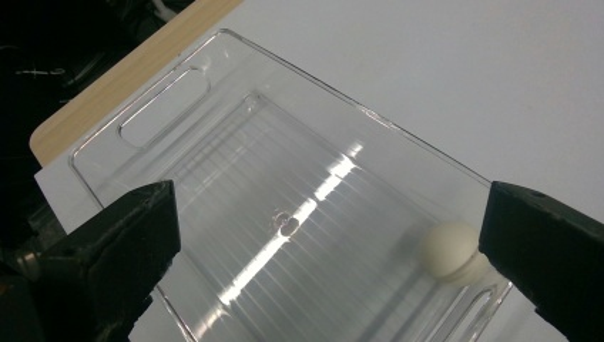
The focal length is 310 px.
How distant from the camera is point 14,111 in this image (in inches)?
40.43

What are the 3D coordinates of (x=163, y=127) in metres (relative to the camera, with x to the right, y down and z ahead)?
(-0.149, -0.047, 0.332)

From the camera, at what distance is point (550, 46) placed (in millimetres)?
280

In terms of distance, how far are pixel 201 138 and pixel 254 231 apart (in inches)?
4.61

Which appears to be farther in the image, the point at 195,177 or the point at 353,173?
the point at 195,177

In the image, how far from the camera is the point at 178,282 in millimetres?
252

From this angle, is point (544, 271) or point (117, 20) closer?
point (544, 271)

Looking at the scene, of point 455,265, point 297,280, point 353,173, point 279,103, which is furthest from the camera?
point 279,103

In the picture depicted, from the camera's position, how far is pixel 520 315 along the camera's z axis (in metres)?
0.199

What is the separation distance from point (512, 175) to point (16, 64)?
163.5 cm

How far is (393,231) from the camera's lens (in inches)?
9.29

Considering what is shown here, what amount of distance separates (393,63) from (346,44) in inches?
2.23

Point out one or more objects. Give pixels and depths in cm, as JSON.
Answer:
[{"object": "ball", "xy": [448, 252], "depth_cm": 18.3}, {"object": "tray", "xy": [171, 107], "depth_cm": 34.3}]

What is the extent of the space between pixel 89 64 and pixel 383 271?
1.651 metres

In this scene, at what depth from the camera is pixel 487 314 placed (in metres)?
0.205

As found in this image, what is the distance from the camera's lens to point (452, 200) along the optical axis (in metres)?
0.240

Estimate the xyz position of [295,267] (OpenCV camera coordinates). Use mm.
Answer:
(-5, 74, 238)

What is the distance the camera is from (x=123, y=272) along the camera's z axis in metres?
0.062
